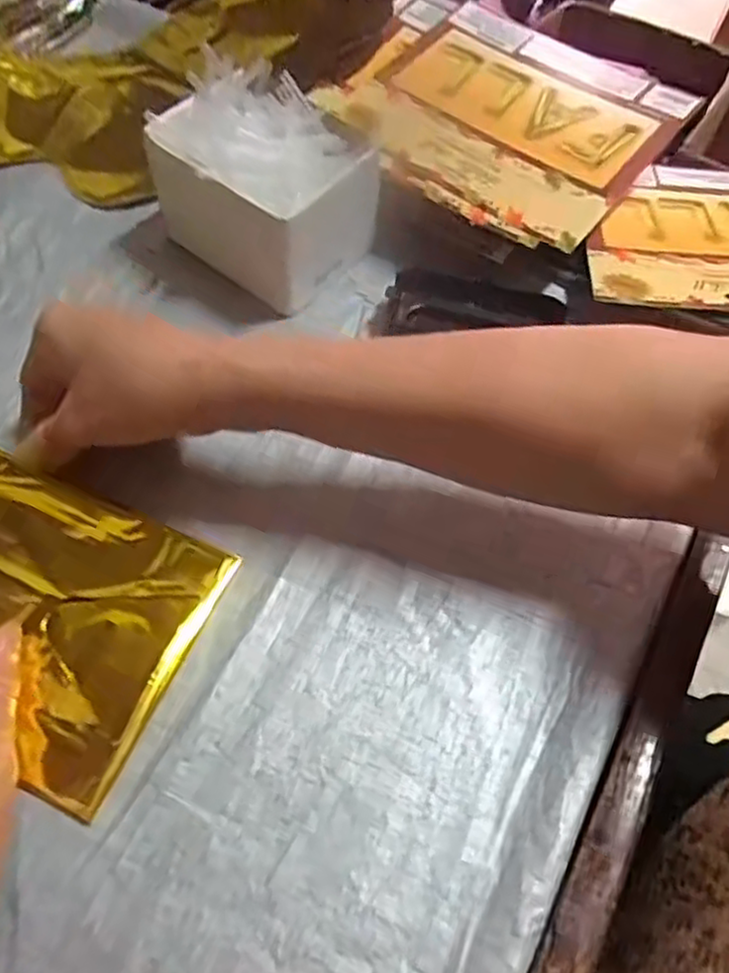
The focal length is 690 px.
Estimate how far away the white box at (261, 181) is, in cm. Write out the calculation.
Edges: (170, 107), (355, 264)
True size ≈ 15.4 cm
Size in the image = √((355 − 170)² + (264 − 107)²) = 243 px
Depth = focal length × true size / size in the image = 690 × 15.4 / 243 = 43.7 cm
